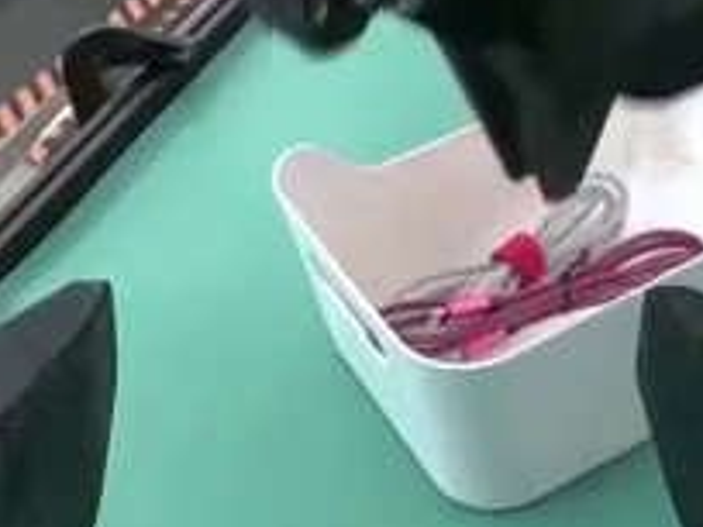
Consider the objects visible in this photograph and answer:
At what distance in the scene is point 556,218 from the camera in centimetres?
46.7

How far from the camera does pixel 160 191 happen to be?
571 millimetres

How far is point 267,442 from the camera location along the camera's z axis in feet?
1.480

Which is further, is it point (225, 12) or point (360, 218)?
point (225, 12)

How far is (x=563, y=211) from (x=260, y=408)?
14.8 centimetres

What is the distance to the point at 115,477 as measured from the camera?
0.453 metres

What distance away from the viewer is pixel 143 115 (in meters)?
0.611

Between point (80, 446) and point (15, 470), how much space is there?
1.6 cm

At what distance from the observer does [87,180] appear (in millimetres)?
580

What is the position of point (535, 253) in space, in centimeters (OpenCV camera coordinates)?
(7.3, -0.5, 45.4)

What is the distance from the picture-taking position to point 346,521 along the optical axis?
0.419 metres

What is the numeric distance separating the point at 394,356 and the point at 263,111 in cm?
26.7

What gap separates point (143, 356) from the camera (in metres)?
0.495

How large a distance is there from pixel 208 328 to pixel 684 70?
11.87 inches

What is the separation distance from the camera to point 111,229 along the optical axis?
558 millimetres

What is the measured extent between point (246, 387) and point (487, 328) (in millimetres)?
106

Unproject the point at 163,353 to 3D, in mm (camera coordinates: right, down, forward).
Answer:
(-83, 38, 494)

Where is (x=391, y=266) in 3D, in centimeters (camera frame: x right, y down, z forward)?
(1.6, 0.0, 47.6)

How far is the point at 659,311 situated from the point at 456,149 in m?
0.378
